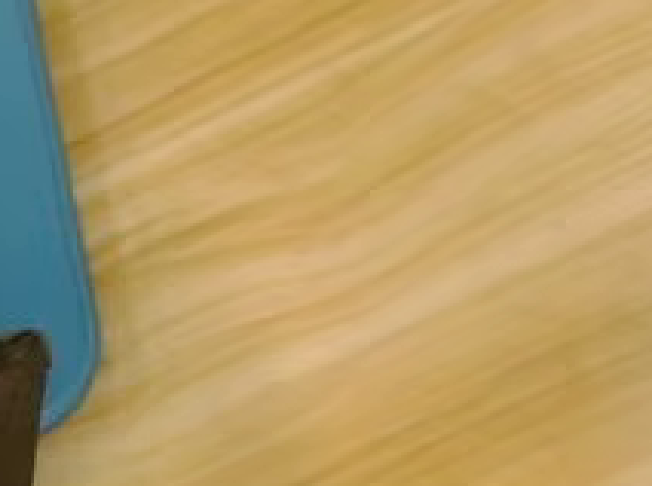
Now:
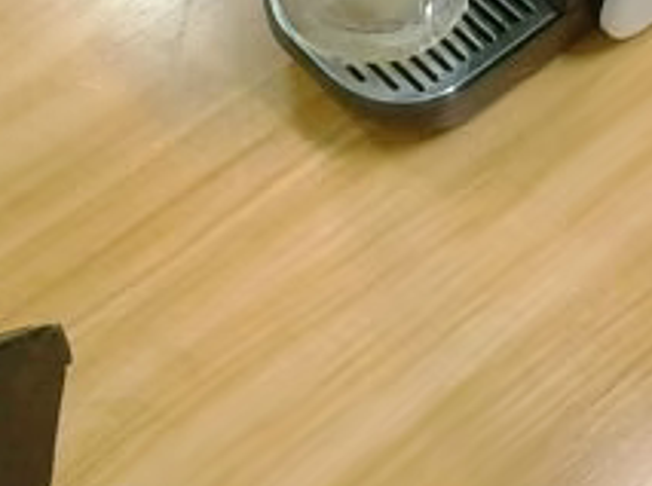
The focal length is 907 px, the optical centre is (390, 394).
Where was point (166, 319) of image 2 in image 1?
[534, 17]
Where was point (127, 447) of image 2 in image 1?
[476, 134]
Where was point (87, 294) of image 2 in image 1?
out of view
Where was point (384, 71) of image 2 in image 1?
out of view
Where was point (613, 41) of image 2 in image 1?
out of view
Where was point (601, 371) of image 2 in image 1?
out of view
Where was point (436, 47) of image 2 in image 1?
out of view
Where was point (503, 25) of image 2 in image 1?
out of view
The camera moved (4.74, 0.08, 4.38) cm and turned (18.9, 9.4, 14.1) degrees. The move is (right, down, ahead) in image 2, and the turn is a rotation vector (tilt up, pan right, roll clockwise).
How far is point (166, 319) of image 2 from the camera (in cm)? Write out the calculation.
In image 1: (534, 17)
Lens distortion: small
Without the rotation = (534, 17) rotated by (-18.9, -9.4, -14.1) degrees = (326, 331)
Shift in x = 326 − 166 = 160 px
Pixels from centre = 326 − 390 = -64 px
Depth = (focal length × move right − pixels from centre × move ahead) ÷ shift = (907 × 4.74 − (-64) × 4.38) ÷ 160 = (4299.18 − (-280.32)) ÷ 160 = 4579.5 ÷ 160 = 28.6 cm
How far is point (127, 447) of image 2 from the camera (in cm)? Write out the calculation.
In image 1: (476, 134)
Lens distortion: small
Without the rotation = (476, 134) rotated by (-18.9, -9.4, -14.1) degrees = (299, 443)
Shift in x = 299 − 127 = 172 px
Pixels from centre = 299 − 390 = -91 px
Depth = (focal length × move right − pixels from centre × move ahead) ÷ shift = (907 × 4.74 − (-91) × 4.38) ÷ 172 = (4299.18 − (-398.58)) ÷ 172 = 4697.76 ÷ 172 = 27.3 cm
